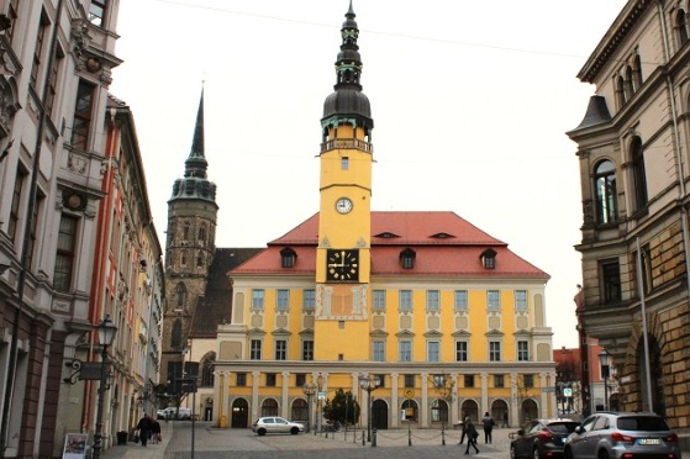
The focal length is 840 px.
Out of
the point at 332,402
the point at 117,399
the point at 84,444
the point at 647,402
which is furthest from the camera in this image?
the point at 332,402

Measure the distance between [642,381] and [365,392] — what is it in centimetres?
4765

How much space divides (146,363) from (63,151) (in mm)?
49936

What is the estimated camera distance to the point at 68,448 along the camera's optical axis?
24.6m

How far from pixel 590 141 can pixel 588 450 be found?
17.7 m

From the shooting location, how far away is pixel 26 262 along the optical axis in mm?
22037

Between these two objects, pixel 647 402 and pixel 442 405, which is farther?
pixel 442 405

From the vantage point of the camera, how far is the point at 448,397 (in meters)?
79.0

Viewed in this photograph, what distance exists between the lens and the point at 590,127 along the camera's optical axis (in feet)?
116

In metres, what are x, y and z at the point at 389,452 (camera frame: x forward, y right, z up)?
(38.27, 2.02, -10.02)

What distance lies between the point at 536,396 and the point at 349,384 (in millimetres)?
17493

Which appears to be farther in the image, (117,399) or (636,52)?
(117,399)

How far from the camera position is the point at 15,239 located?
846 inches

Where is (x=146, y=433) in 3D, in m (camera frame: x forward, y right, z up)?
(44.56, -10.24, -10.54)

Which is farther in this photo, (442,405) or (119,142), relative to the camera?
(442,405)

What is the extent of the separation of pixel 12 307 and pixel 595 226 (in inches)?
903

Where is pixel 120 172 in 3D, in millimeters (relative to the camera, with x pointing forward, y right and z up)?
(38804, -10232, 2637)

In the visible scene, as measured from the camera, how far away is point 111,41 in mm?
28313

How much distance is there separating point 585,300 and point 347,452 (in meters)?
13.1

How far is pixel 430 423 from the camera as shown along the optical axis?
78.6 metres

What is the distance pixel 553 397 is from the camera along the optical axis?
256ft

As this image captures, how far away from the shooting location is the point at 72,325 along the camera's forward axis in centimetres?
2581

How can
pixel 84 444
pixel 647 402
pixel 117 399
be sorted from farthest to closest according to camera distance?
pixel 117 399, pixel 647 402, pixel 84 444
